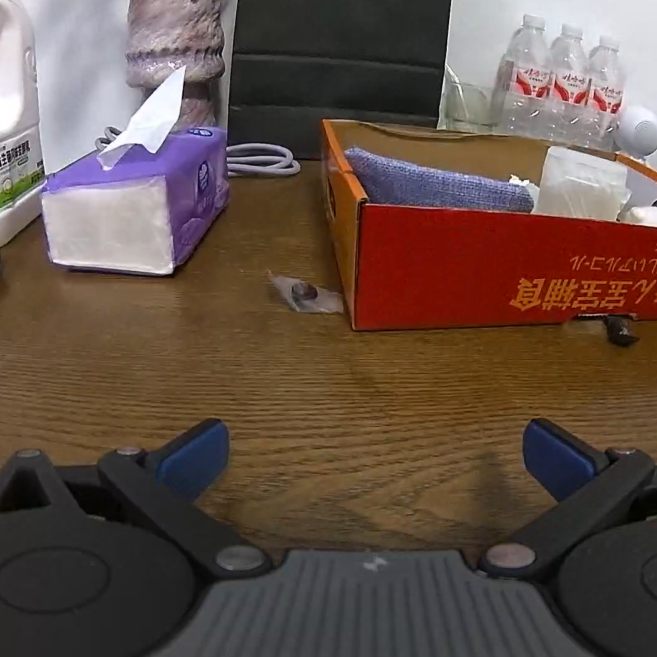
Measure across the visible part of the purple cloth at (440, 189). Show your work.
Real size ≈ 9.3 cm
Endpoints: (355, 173), (534, 207)
Apparent size = √((534 - 355)² + (207 - 173)²) = 182 px
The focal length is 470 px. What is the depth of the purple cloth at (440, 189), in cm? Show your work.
Depth = focal length · real size / apparent size = 470 · 9.3 / 182 = 24.0 cm
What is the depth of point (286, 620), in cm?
4.6
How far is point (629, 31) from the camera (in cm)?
56.3
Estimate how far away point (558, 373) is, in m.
0.229
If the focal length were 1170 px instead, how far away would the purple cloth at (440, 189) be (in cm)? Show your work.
Depth = focal length · real size / apparent size = 1170 · 9.3 / 182 = 59.8 cm
